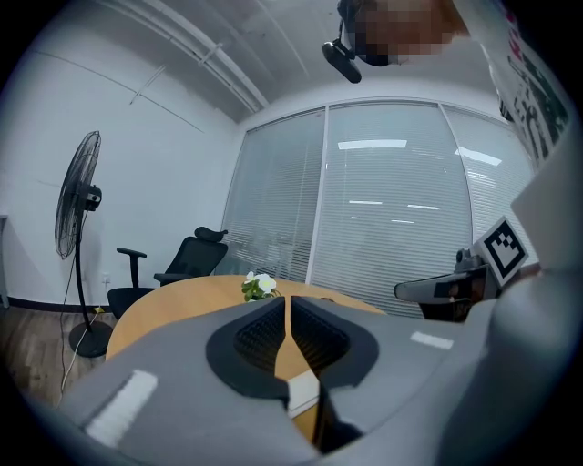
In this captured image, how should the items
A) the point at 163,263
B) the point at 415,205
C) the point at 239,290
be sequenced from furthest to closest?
the point at 163,263, the point at 415,205, the point at 239,290

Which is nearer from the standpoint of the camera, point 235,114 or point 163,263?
point 163,263

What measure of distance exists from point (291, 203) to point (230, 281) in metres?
0.76

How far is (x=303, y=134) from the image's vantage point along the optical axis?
1185 mm

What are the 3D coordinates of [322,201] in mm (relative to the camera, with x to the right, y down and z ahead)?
(242, -223, 998)

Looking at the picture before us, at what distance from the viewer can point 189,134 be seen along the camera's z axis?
115.0 cm

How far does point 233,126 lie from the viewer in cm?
164.2

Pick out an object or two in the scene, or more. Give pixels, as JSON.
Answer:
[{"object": "case", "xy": [304, 393]}, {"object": "standing fan", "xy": [77, 204]}]

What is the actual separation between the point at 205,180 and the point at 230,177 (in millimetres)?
302

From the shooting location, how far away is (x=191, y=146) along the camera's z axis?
1200 millimetres

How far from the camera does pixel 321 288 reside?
88.4 centimetres

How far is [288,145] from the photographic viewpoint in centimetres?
124.6

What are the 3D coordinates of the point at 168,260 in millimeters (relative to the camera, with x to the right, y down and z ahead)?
(-1215, 297, 1108)

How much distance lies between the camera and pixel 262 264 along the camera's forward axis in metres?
1.18

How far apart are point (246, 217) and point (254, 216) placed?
0.359 feet

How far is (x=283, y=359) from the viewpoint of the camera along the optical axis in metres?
0.25

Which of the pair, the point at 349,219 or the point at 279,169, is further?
the point at 279,169

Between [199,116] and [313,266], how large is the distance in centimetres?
208.4
